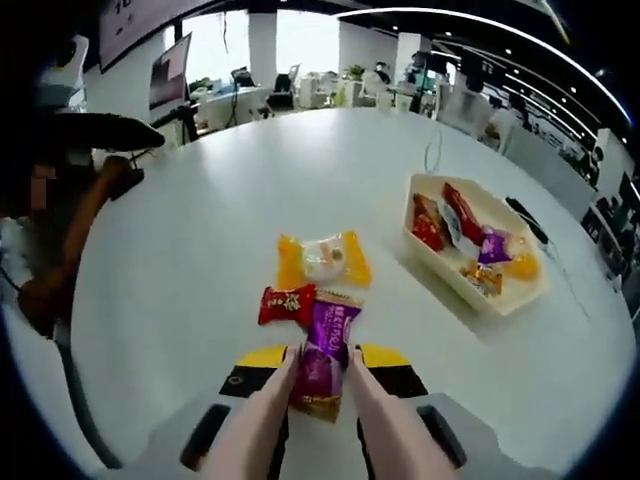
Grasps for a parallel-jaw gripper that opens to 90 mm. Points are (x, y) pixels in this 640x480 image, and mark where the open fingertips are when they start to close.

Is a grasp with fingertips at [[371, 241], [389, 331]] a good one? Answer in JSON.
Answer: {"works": false, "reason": "misses"}

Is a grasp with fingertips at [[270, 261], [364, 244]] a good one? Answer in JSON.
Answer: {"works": true}

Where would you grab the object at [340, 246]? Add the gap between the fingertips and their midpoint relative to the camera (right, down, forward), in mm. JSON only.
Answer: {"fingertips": [[269, 271], [373, 264]], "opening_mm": 89, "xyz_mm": [-1, 17, 175]}

